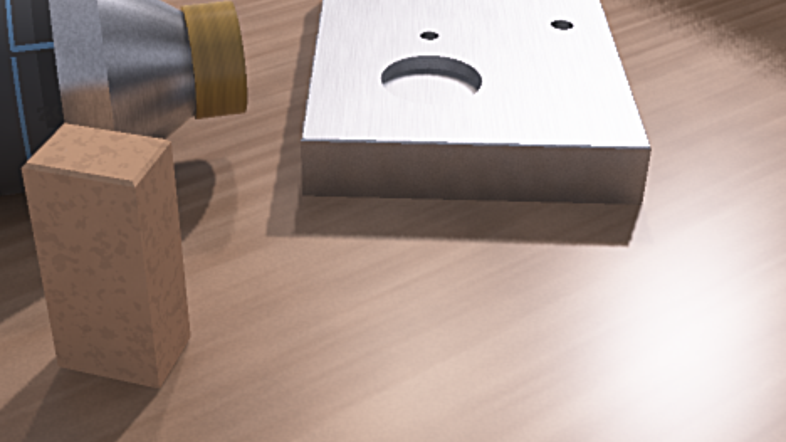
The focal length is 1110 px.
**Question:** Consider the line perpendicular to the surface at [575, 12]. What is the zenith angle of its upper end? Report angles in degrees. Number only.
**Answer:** 1

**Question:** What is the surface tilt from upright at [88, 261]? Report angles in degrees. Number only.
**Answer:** 0

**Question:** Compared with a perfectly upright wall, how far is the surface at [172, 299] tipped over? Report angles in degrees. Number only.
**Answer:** 0

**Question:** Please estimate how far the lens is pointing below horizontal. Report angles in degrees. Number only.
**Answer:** 36

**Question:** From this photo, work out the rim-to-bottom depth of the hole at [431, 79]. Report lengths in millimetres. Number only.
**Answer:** 4

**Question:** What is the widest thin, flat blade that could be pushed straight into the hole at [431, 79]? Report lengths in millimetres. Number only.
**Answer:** 28

